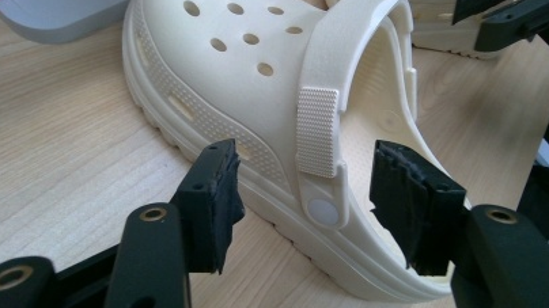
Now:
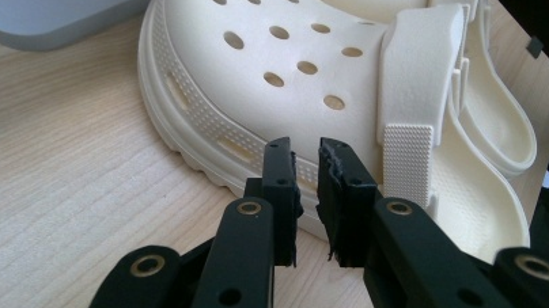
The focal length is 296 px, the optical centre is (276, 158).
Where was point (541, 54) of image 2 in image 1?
[536, 38]
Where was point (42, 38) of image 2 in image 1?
[59, 32]
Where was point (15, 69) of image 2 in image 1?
[37, 59]
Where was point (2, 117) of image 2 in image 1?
[27, 98]
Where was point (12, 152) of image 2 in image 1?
[37, 127]
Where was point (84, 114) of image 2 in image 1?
[96, 96]
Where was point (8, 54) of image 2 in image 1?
[32, 47]
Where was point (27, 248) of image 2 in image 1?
[50, 205]
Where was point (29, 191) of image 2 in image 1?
[50, 159]
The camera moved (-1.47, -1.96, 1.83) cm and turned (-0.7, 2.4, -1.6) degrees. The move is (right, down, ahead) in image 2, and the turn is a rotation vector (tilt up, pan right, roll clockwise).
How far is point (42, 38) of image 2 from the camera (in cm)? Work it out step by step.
Same point in image 1: (59, 32)
Lens distortion: small
Corrected for the turn = (59, 32) rotated by (0.7, -2.4, 1.6) degrees = (42, 17)
Parallax in y = 17 - 38 = -21 px
Pixels from centre = 17 - 158 = -141 px
Depth = (focal length * move down - pixels from centre * move ahead) / parallax = (296 * (-1.96) - (-141) * 1.83) / (-21) = (-580.16 - (-258.03)) / (-21) = -322.13 / (-21) = 15.3 cm
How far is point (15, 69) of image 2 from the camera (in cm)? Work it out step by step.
Same point in image 1: (37, 59)
Lens distortion: small
Corrected for the turn = (37, 59) rotated by (0.7, -2.4, 1.6) degrees = (18, 44)
Parallax in y = 44 - 69 = -25 px
Pixels from centre = 44 - 158 = -114 px
Depth = (focal length * move down - pixels from centre * move ahead) / parallax = (296 * (-1.96) - (-114) * 1.83) / (-25) = (-580.16 - (-208.62)) / (-25) = -371.54 / (-25) = 14.9 cm
